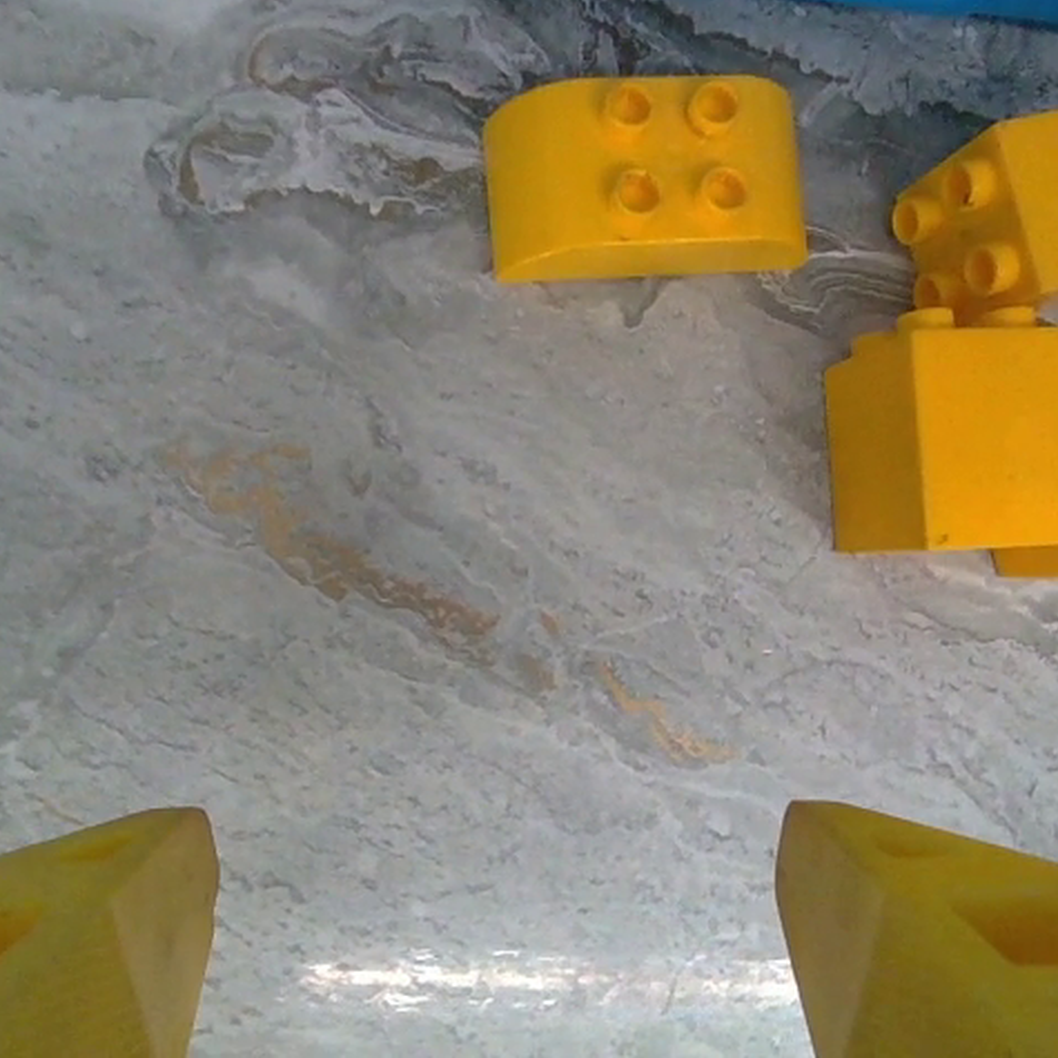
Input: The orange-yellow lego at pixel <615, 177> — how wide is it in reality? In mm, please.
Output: 35
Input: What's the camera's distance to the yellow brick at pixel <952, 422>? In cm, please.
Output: 14.9
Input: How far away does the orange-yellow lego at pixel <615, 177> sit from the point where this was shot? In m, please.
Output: 0.158
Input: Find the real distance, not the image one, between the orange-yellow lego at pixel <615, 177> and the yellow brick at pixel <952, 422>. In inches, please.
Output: 2.9
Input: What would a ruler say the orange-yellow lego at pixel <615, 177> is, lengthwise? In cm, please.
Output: 5.9
